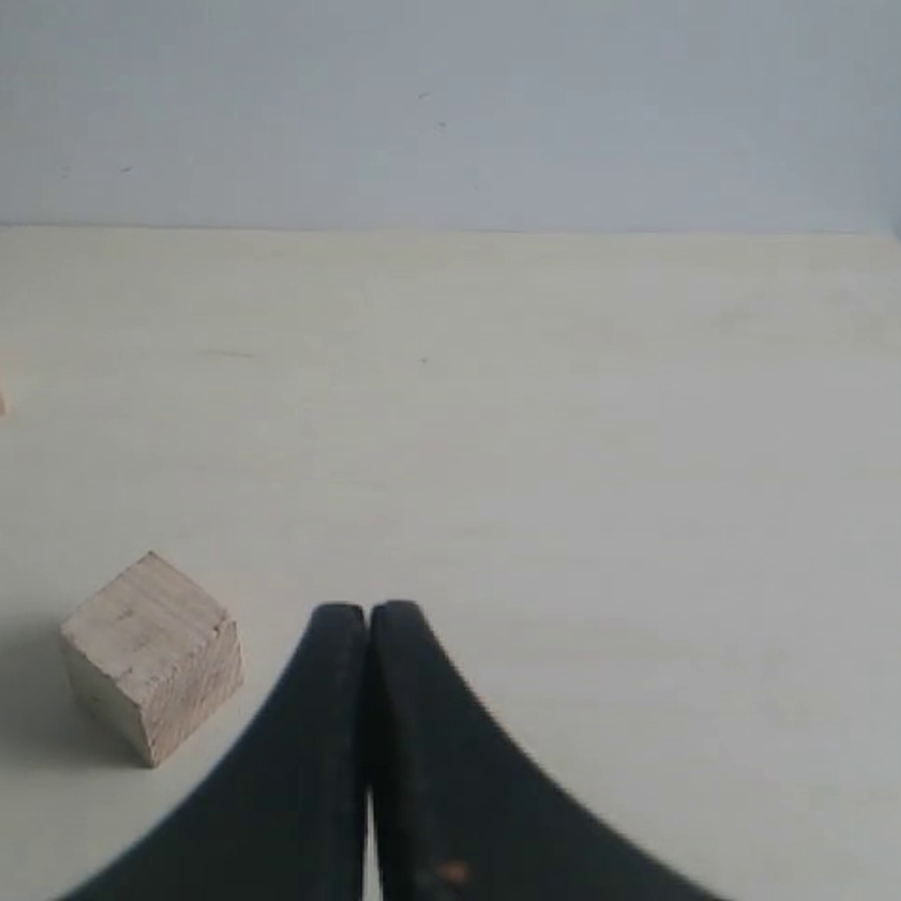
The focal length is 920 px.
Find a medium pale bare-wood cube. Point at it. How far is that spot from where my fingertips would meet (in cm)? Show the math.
Where the fingertips would meet: pixel (368, 671), depth ~ 12.0 cm
Medium pale bare-wood cube: pixel (152, 652), depth ~ 34.8 cm
Ahead = object depth - fingertip depth = 34.8 - 12.0 = 22.8 cm
Right of the fingertips ~ -7.8 cm
Down from the fingertips ~ 5.7 cm
Straight-line distance = sqrt(ahead**2 + right**2 + down**2) = sqrt(22.8**2 + (-7.8)**2 + 5.7**2) = 24.8 cm
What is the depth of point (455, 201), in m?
0.65
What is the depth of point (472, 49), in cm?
57.6
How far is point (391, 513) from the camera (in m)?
0.47
